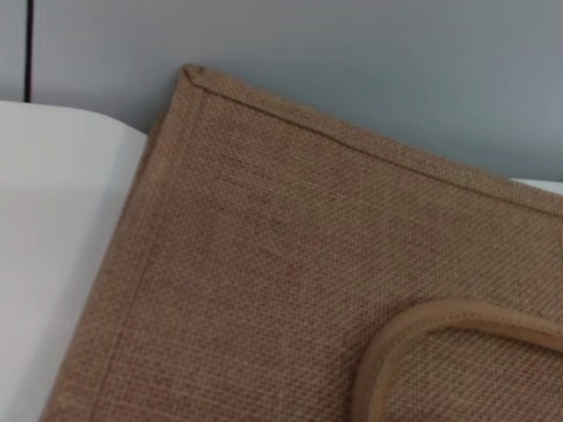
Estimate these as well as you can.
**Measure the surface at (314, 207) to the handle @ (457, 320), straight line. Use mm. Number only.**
82

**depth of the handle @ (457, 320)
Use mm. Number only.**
239

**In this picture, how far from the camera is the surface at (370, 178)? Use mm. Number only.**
272

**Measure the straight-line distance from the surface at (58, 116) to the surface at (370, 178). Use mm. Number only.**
158

